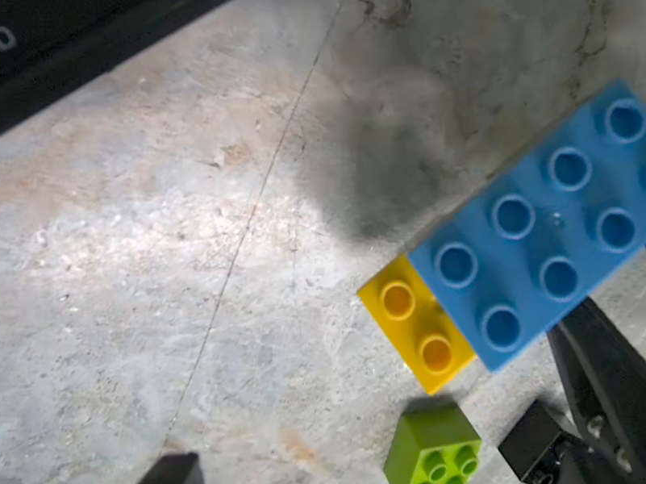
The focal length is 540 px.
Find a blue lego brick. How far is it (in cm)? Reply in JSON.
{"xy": [541, 236], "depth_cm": 13.7}
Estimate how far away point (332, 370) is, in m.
0.21
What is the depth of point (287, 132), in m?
0.16
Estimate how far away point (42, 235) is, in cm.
14.7
